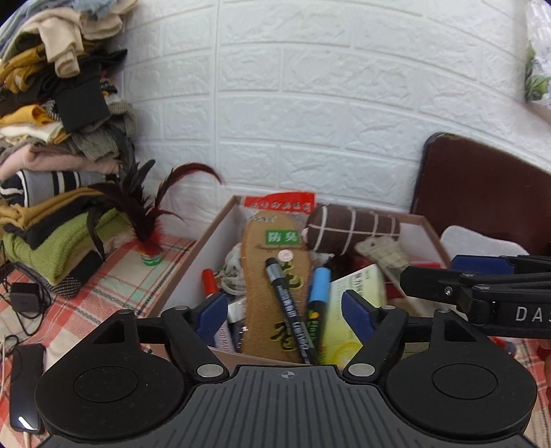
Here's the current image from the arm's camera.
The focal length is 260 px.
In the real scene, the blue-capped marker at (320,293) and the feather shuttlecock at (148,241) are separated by 0.294 m, point to point.
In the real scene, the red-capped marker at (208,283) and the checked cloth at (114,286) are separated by 0.210 m, point to point.
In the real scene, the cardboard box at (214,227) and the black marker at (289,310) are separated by 0.150 m, point to point.
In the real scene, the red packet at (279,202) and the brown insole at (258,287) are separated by 0.137 m, point to point.
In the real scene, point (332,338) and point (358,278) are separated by 0.065 m, point to point.
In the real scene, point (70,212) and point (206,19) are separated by 0.371 m, point to point.
